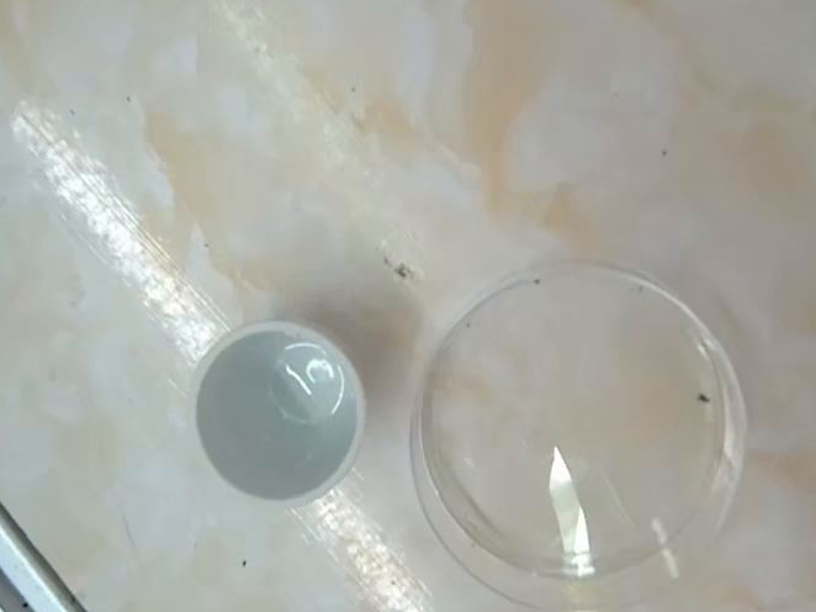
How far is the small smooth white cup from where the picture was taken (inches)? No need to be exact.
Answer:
8 inches
